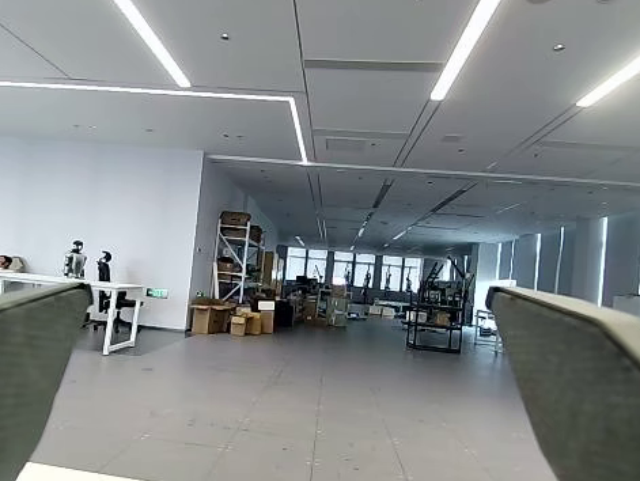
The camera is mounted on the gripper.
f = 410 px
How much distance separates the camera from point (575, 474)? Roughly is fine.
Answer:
About 7 cm.
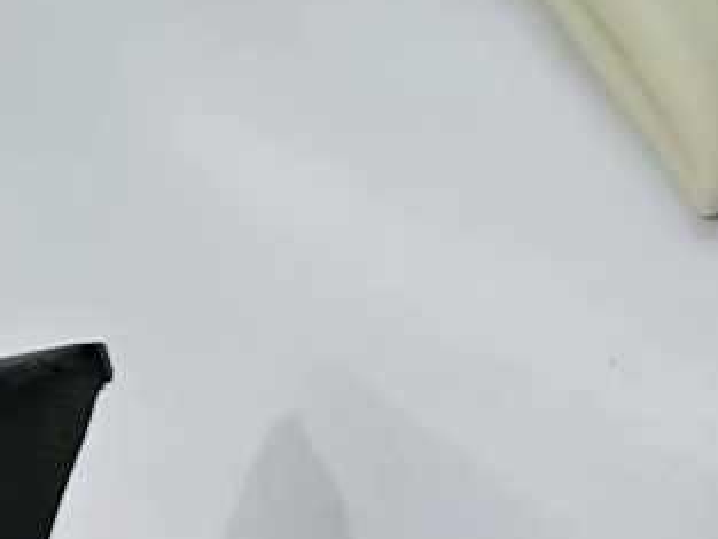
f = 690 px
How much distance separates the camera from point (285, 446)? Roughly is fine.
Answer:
About 15 cm.
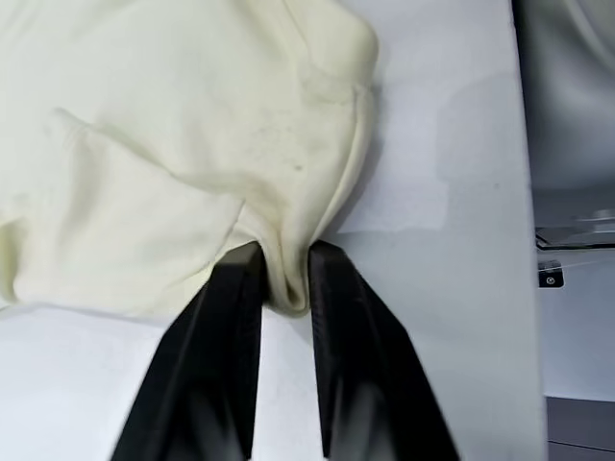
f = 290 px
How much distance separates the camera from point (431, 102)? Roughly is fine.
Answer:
About 10 cm.
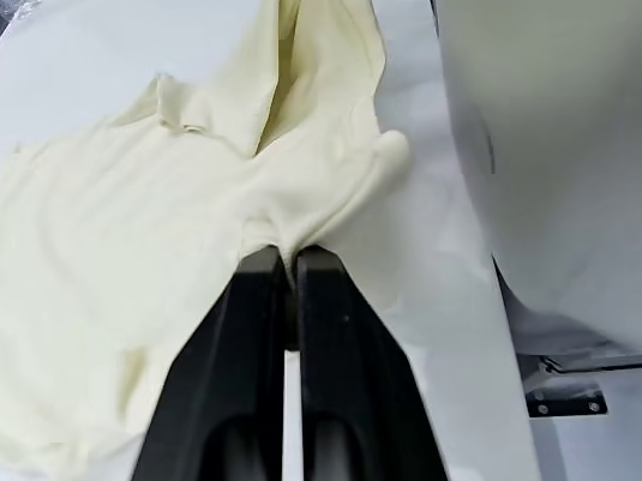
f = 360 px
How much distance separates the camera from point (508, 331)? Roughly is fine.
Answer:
About 16 cm.
